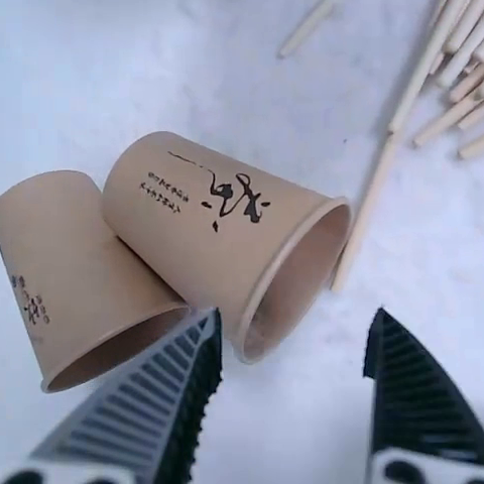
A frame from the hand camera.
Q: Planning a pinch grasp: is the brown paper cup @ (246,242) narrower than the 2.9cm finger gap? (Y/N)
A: N
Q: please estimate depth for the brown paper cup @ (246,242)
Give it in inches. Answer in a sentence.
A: Seen from the camera, the brown paper cup @ (246,242) lies at a depth of 5.9in.
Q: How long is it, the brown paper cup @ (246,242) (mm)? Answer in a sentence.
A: At its longest, the brown paper cup @ (246,242) measures roughly 100mm.
